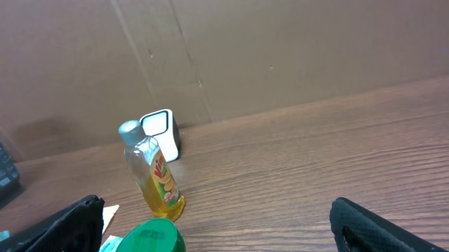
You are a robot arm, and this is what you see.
In image terms, the vertical direction the green-lidded jar must move to reach the bottle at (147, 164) is up.
The sideways direction that takes the gripper away from the bottle is right.
Direction to move the gripper sideways, toward the green-lidded jar: left.
